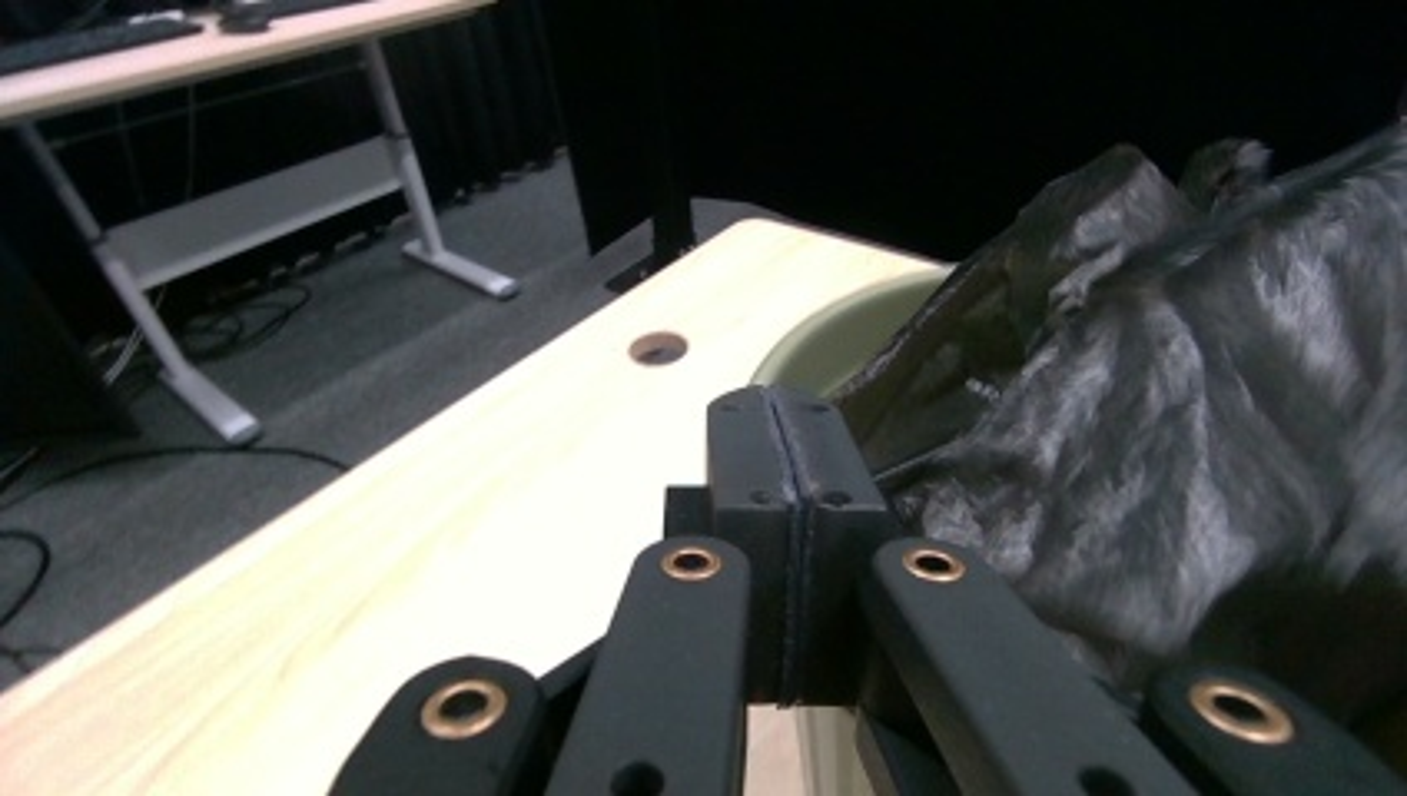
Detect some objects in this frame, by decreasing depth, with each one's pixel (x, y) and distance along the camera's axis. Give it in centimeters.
- white desk: [141, 257]; 167.9 cm
- white desk: [512, 522]; 46.1 cm
- green trash bin: [817, 356]; 26.5 cm

